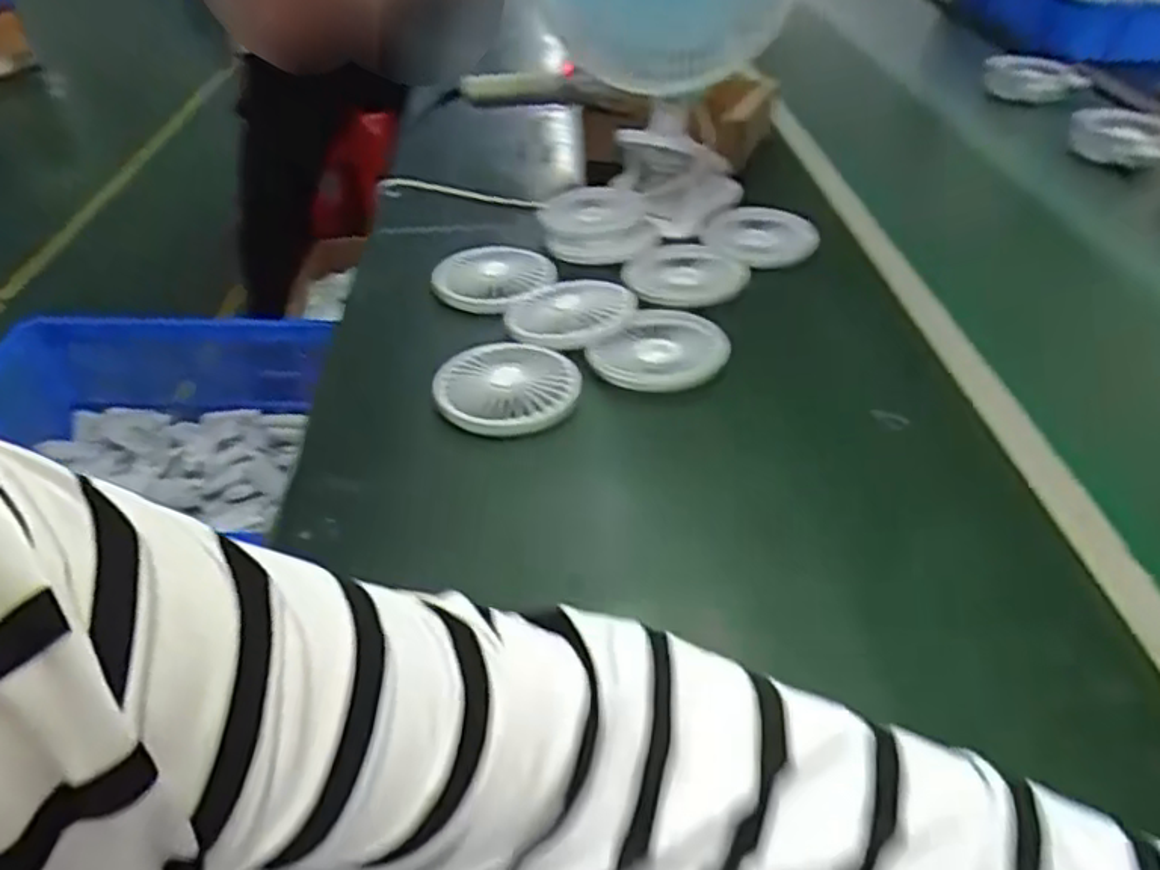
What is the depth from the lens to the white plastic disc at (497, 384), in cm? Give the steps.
Opposite edges: (431, 388), (582, 388)
Actual size across the view ≈ 9.5 cm
Size in the image = 582 - 431 = 151 px
Focal length ≈ 860 px
Distance = focal length * actual size / size in the image = 860 * 9.5 / 151 = 54.1 cm
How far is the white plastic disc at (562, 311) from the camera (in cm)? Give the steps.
Opposite edges: (511, 337), (634, 294)
Actual size across the view ≈ 9.0 cm
Size in the image = sqrt((634 - 511)^2 + (337 - 294)^2) = 130 px
Distance = focal length * actual size / size in the image = 860 * 9.0 / 130 = 59.5 cm
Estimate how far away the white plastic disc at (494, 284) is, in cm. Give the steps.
Opposite edges: (429, 280), (557, 280)
Actual size across the view ≈ 9.5 cm
Size in the image = 557 - 429 = 128 px
Distance = focal length * actual size / size in the image = 860 * 9.5 / 128 = 63.8 cm
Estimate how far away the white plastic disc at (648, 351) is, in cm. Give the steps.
Opposite edges: (585, 349), (730, 355)
Actual size across the view ≈ 9.5 cm
Size in the image = sqrt((730 - 585)^2 + (355 - 349)^2) = 145 px
Distance = focal length * actual size / size in the image = 860 * 9.5 / 145 = 56.3 cm
